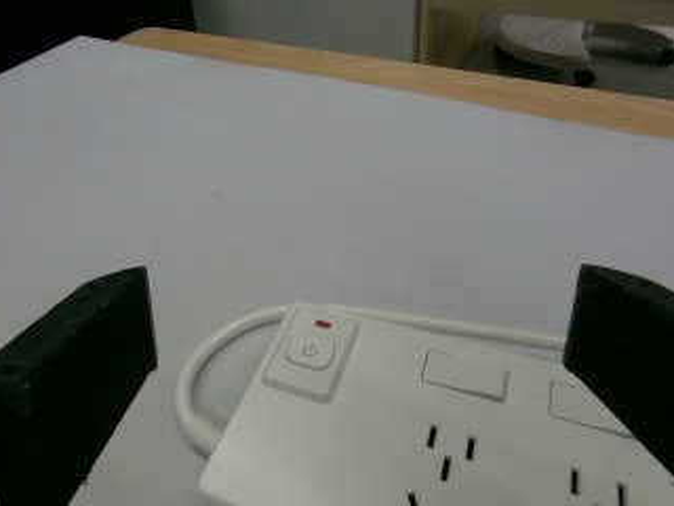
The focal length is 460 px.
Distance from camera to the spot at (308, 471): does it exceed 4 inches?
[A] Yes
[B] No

A

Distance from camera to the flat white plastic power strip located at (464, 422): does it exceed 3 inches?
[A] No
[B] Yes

B

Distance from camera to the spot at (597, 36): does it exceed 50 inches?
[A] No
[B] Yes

B

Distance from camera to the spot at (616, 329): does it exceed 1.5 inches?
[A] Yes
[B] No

A

